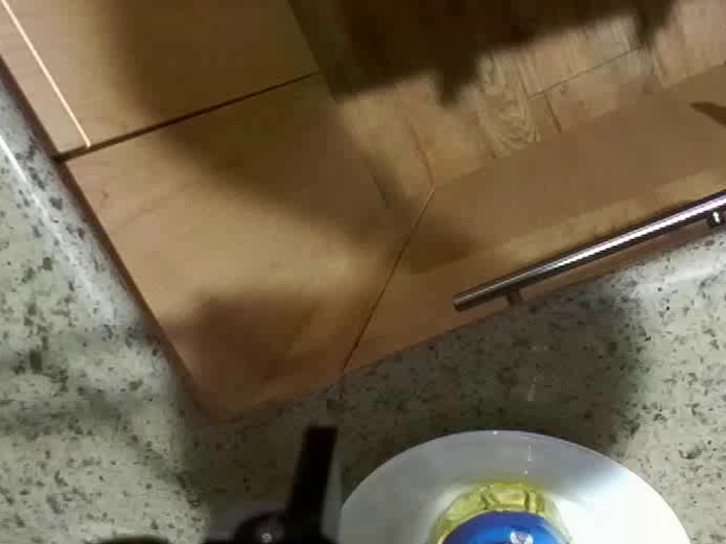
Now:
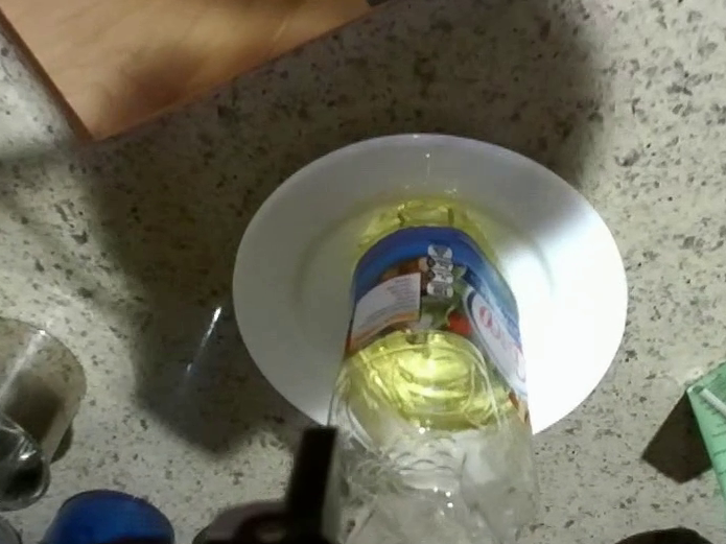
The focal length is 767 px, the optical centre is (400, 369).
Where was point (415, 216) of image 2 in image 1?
[497, 499]
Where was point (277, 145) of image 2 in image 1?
[375, 432]
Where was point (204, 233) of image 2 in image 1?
hidden
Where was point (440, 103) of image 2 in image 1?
[520, 403]
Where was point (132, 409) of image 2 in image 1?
out of view
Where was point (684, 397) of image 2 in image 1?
out of view
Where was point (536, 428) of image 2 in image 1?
out of view
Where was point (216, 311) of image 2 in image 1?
out of view
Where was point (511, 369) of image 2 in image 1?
out of view
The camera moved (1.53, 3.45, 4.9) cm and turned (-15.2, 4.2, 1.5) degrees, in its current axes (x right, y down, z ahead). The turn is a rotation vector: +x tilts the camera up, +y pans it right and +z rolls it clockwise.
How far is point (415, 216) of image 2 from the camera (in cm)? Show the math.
Same point in image 1: (497, 499)
Lens distortion: small
With the camera's turn undone = (497, 499) rotated by (15.2, -4.2, -1.5) degrees = (440, 292)
Disparity in y = 292 − 216 = 76 px
Pixels from centre = 292 − 369 = -77 px
Depth = (focal length × move down − pixels from centre × move ahead) ÷ disparity = (767 × 3.45 − (-77) × 4.9) ÷ 76 = (2646.15 − (-377.3)) ÷ 76 = 3023.45 ÷ 76 = 39.8 cm
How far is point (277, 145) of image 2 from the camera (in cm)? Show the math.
Same point in image 1: (375, 432)
Lens distortion: small
With the camera's turn undone = (375, 432) rotated by (15.2, -4.2, -1.5) degrees = (316, 228)
Disparity in y = 228 − 145 = 83 px
Pixels from centre = 228 − 369 = -141 px
Depth = (focal length × move down − pixels from centre × move ahead) ÷ disparity = (767 × 3.45 − (-141) × 4.9) ÷ 83 = (2646.15 − (-690.9)) ÷ 83 = 3337.05 ÷ 83 = 40.2 cm
